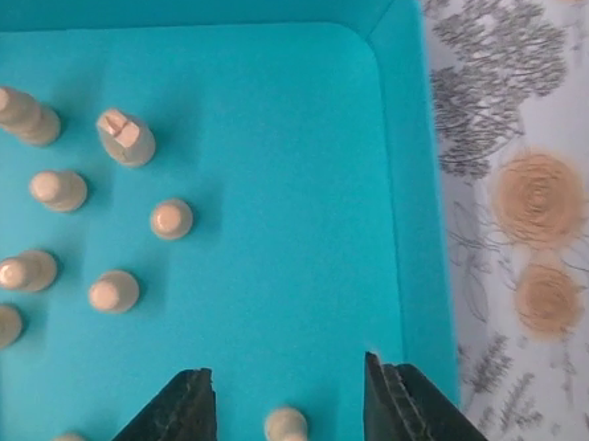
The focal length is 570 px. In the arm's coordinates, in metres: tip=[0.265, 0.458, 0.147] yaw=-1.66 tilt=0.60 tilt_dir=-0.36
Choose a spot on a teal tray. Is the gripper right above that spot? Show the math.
Teal tray: at (258, 53)
Going straight down, the gripper lands at: (250, 328)
Gap right in the picture ≈ 0.002 m
Gap up in the picture ≈ 0.108 m
Picture right, in the arm's axes = (cos(yaw), sin(yaw)) = (cos(-1.66), sin(-1.66)) = (-0.089, -0.996)
Picture up, in the arm's axes = (-sin(yaw), cos(yaw)) = (0.996, -0.089)
Move = gap right × picture right + gap up × picture up = 0.002 × (-0.089, -0.996) + 0.108 × (0.996, -0.089) = (0.107, -0.012) m
Target = tip + move = (0.265, 0.458) + (0.107, -0.012) = (0.372, 0.446) m
Length of the move = √(0.107² + (-0.012)²) = 0.108 m
Lined up (within 0.02 m)? 0.108 ≥ 0.02, so no
